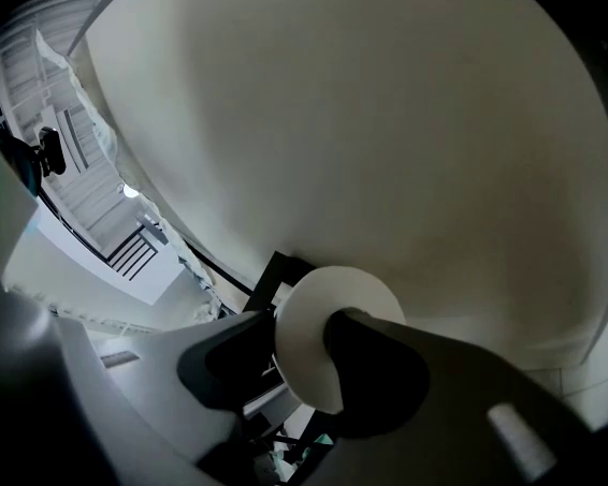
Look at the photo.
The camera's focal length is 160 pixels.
**Could you figure out which of the surface at 281,178 and the surface at 393,188 is farther away?**
the surface at 281,178

**Depth of the surface at 197,134 from the viewer? A rough figure will do.**
9 cm

**How far does the surface at 234,225 lie from the point of view of this shot? A rough figure will do.**
20 cm

**Judging by depth only, is the surface at 449,243 nearer to the viewer than the surface at 246,230? Yes or no?**
yes

**Tell me the distance from the camera to the surface at 400,218. A rough figure will do.**
7 cm

**If I drew a straight line from the surface at 197,134 to the surface at 393,188, how long would it be? A rough figure will do.**
13 cm

